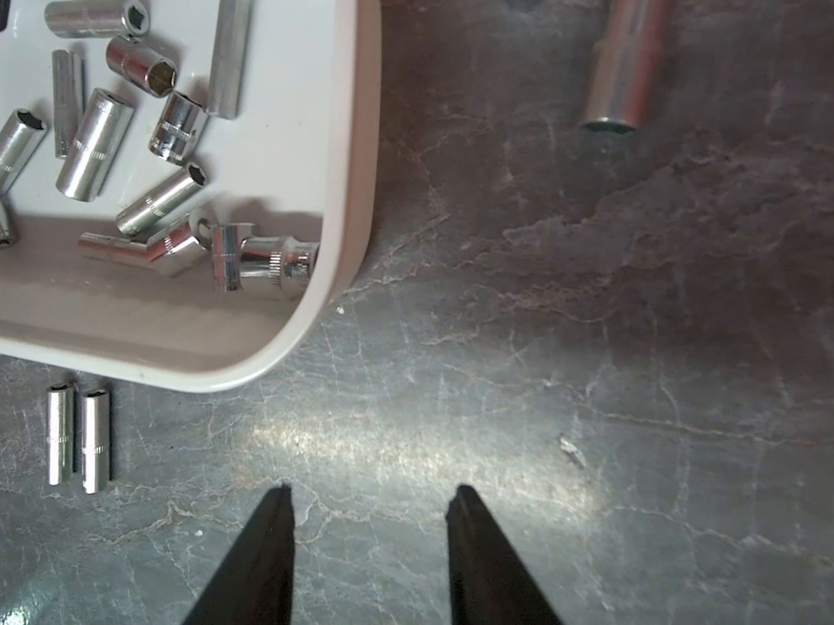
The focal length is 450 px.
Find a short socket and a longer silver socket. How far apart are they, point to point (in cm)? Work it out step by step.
Short socket: at (136, 62), depth ≈ 19.2 cm
Longer silver socket: at (96, 142), depth ≈ 21.0 cm
Difference in the image plane ≈ 3.9 cm
Depth difference = 21.0 - 19.2 = 1.8 cm
Total distance = √(difference in the image plane² + depth difference²) = √(3.9² + 1.8²) = 4.3 cm
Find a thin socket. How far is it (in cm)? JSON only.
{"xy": [96, 15], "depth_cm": 20.6}
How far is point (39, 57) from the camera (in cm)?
23.2
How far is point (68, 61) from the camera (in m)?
0.219
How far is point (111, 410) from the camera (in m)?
0.230
